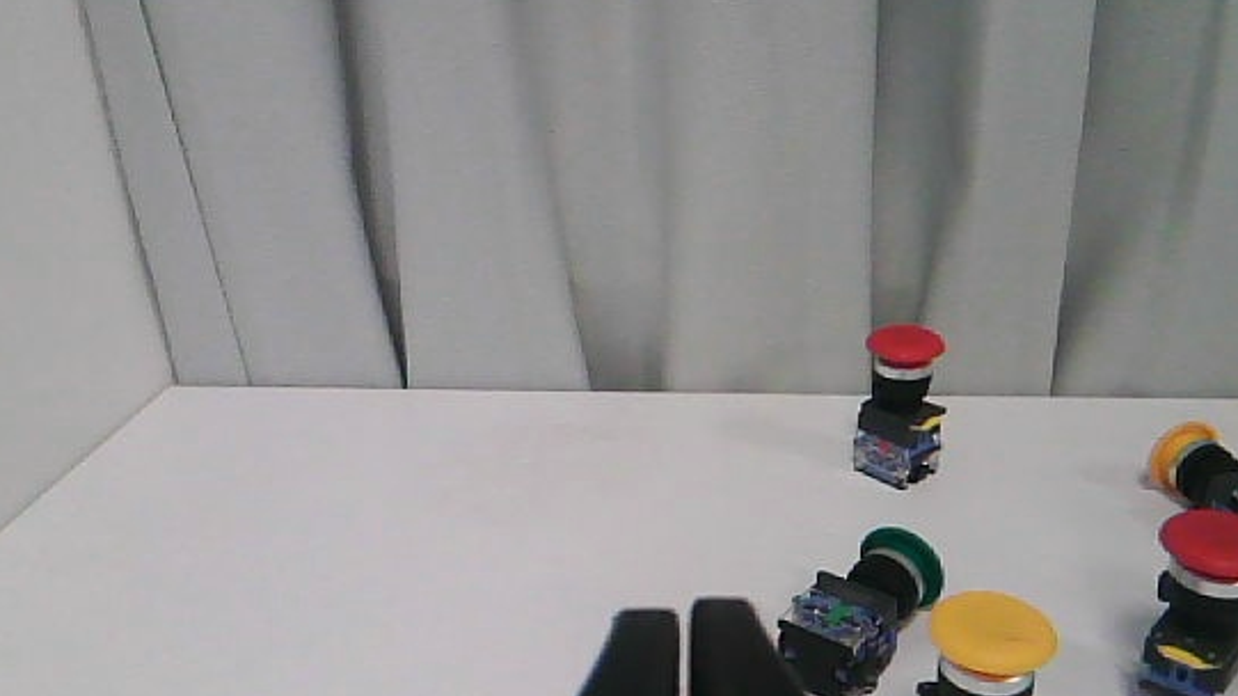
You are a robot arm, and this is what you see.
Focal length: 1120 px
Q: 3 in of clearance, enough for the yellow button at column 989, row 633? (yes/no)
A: yes
